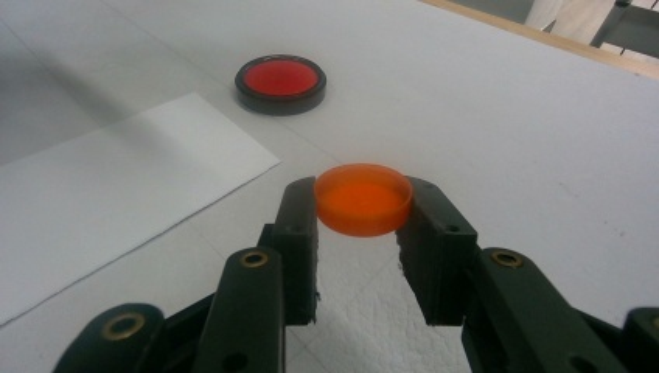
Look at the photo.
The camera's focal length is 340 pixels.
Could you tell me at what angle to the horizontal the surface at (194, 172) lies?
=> 0 degrees
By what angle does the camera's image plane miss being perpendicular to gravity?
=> 43 degrees
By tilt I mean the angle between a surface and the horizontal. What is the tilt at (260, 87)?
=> 2 degrees
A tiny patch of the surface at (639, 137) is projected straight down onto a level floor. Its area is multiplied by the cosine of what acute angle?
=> 0 degrees
